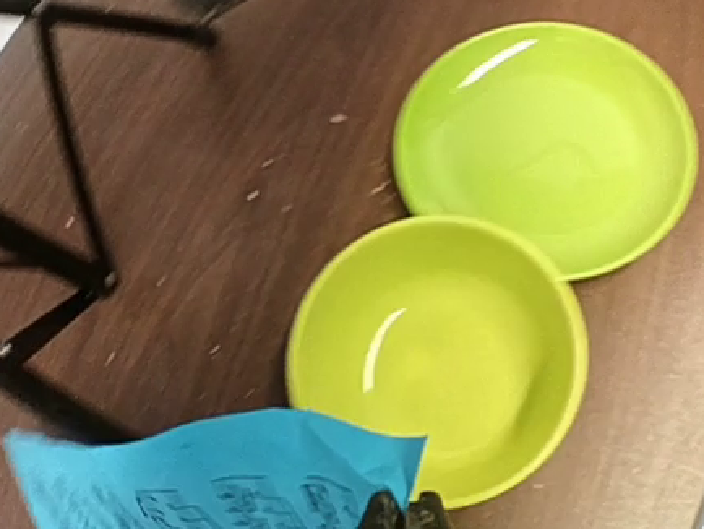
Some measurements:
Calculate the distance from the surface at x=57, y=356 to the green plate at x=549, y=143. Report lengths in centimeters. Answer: It comes to 32.4 centimeters.
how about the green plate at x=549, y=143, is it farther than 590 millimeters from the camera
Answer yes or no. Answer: No
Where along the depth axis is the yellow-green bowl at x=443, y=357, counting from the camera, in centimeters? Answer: About 24.2 centimeters.
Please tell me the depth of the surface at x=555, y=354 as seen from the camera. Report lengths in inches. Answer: Depth: 8.1 inches.
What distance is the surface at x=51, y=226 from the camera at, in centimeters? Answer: I'd estimate 36.3 centimeters.
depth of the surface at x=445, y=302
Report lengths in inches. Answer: About 9.7 inches.
